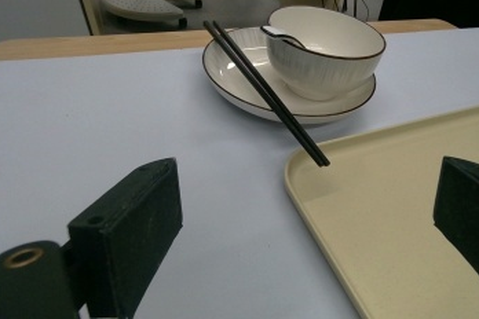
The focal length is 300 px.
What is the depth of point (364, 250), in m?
0.201
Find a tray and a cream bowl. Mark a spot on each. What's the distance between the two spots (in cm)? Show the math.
Tray: at (365, 198), depth ≈ 23.4 cm
Cream bowl: at (324, 69), depth ≈ 25.2 cm
Gap across the image ≈ 11.0 cm
Depth gap = 25.2 - 23.4 = 1.8 cm
Distance = √(gap across the image² + depth gap²) = √(11.0² + 1.8²) = 11.1 cm
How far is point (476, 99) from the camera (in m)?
0.377
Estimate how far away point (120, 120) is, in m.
0.262
